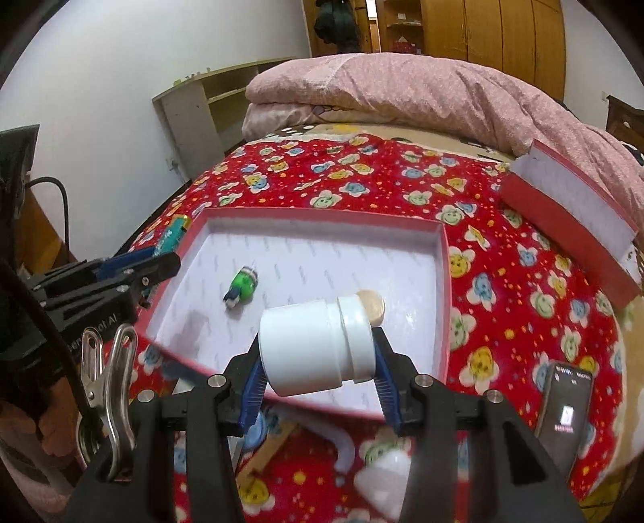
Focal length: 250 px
Which one is closer up, point [221, 302] or point [215, 368]?
=> It's point [215, 368].
depth of point [357, 178]
=> I'd say 346 mm.
Estimate how far from the lens point [496, 414] is.
=> Its depth is about 52 mm.
i need the depth for point [265, 353]
=> The camera is 88 mm from point [265, 353].
Please report the distance between the lens and point [361, 242].
=> It's about 252 mm away.
Estimate the camera's range to point [460, 372].
=> Close to 166 mm.
Can you estimate how far point [265, 353] is from point [357, 178]?
=> Around 315 mm.
